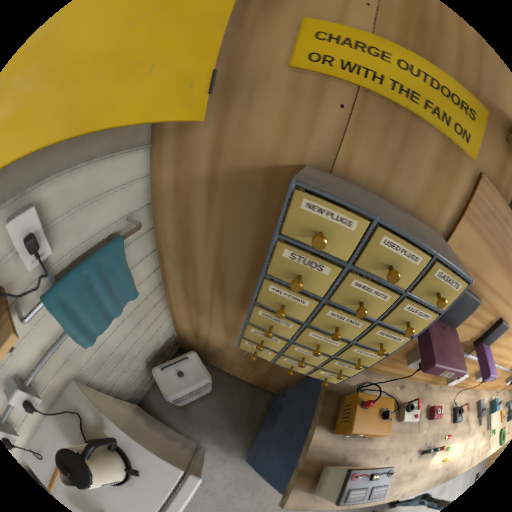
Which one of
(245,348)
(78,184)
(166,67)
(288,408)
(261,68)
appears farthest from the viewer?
(288,408)

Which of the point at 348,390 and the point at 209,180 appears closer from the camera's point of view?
the point at 209,180

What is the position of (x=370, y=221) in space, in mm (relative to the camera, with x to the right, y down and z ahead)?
(149, -45, 214)

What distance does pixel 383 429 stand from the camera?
347mm

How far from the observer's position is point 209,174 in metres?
0.45

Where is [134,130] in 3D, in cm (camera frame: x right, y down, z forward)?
(-33.9, -35.0, 37.1)

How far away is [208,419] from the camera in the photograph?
3.202ft

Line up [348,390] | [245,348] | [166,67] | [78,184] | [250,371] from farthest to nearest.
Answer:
[250,371], [348,390], [245,348], [78,184], [166,67]

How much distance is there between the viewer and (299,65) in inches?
9.00

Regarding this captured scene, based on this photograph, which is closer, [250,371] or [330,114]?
[330,114]

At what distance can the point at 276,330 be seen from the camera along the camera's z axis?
15.95 inches

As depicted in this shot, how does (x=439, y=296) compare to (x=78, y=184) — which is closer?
(x=439, y=296)

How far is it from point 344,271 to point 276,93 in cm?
36.5

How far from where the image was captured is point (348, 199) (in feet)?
0.71

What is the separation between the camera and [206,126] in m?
0.37

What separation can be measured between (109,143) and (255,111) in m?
0.37

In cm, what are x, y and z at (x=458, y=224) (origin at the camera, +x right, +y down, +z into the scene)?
(45.8, -7.1, 24.8)

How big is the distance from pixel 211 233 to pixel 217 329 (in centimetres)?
55.5

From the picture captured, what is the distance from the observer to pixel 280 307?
35.6 centimetres

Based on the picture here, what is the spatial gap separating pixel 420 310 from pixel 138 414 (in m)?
1.32

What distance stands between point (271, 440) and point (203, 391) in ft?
1.70

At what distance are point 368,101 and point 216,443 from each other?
5.836ft

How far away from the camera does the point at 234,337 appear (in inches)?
34.33
